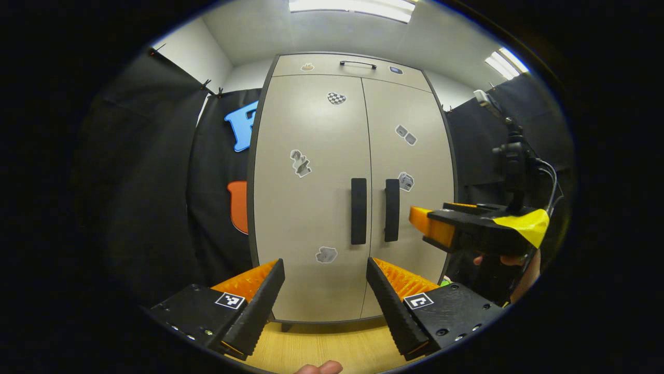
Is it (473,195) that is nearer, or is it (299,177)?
(299,177)

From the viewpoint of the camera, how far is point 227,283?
84mm

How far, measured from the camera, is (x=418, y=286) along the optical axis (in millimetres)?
82

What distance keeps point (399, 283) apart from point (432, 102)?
547mm

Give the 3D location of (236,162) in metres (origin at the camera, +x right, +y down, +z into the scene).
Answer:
(-0.464, -0.150, 0.714)

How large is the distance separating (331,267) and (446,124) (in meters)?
0.536

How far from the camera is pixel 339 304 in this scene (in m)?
0.319

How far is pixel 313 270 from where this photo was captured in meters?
0.316

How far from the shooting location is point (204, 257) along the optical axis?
59.3 centimetres

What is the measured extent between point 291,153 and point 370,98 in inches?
9.82

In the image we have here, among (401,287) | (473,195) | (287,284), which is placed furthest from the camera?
(473,195)

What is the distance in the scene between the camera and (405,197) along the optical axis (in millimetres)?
343

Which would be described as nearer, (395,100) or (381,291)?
(381,291)

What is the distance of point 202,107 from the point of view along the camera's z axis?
2.044 ft

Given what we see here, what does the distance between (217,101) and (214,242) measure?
0.905m

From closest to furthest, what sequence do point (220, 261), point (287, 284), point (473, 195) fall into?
point (287, 284) → point (220, 261) → point (473, 195)

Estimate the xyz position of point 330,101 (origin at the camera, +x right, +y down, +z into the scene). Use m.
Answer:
(-0.002, -0.230, 0.335)

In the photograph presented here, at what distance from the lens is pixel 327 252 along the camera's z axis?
0.321 meters

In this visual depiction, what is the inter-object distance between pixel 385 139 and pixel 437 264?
405 millimetres

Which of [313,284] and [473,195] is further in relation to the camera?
[473,195]

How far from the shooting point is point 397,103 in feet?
1.164

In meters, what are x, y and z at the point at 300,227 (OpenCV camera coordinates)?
(-0.061, 0.086, 0.317)

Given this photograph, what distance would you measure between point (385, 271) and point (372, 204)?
22.5cm
